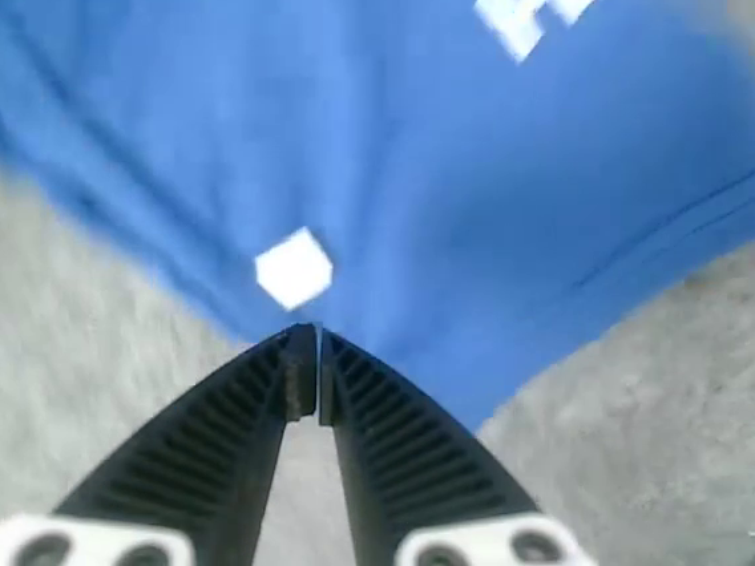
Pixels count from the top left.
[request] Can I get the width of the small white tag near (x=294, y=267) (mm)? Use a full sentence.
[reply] The small white tag near (x=294, y=267) measures 21 millimeters across.
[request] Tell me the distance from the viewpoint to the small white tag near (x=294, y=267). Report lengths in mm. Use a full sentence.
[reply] The depth of the small white tag near (x=294, y=267) is 173 millimeters.
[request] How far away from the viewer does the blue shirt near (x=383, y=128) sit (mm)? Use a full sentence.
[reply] The distance between the lens and the blue shirt near (x=383, y=128) is 159 millimeters.
